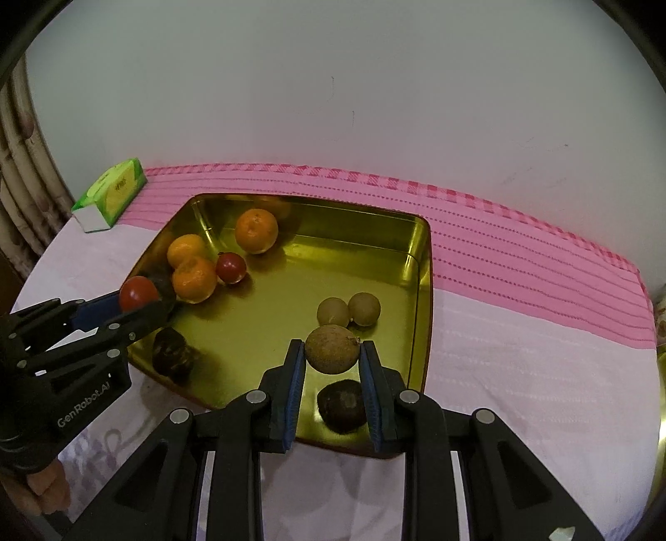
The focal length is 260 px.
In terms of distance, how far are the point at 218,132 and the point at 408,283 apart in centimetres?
35.0

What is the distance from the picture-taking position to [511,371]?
16.2cm

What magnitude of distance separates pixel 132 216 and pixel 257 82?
27.9 cm

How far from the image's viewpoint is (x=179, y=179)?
1.157 feet

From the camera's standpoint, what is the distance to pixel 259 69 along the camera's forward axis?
0.23 metres

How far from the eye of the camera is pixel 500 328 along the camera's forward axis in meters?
0.19

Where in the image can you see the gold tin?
(420,258)

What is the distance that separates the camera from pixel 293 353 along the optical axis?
104mm

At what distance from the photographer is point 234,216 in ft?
0.81

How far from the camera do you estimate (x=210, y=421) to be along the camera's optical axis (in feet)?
0.22

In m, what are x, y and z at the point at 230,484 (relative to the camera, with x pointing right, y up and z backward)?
(-0.023, -0.046, -0.041)

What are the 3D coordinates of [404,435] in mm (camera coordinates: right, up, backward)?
(21, -44, -63)

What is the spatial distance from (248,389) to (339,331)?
100mm

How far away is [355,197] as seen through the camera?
0.961 feet

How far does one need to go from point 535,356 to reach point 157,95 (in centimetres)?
62.1

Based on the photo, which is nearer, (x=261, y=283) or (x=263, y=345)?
(x=263, y=345)

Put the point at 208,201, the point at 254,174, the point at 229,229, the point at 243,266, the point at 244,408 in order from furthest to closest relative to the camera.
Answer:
the point at 254,174
the point at 229,229
the point at 208,201
the point at 243,266
the point at 244,408

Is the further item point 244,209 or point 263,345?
point 244,209
